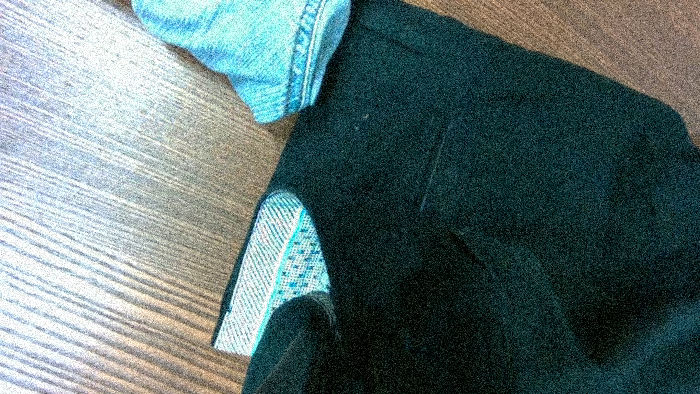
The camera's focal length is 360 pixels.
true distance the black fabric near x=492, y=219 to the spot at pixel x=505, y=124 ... 6.3 centimetres
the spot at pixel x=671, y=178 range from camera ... 25.8 centimetres
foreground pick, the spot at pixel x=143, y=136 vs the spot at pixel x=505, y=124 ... the spot at pixel x=143, y=136
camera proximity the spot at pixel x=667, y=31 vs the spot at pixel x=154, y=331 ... the spot at pixel x=154, y=331
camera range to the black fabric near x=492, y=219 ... 23.6 centimetres
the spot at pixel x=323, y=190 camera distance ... 19.8 centimetres
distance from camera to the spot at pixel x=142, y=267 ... 19.5 centimetres
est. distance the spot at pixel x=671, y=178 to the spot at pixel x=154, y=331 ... 36.3 centimetres
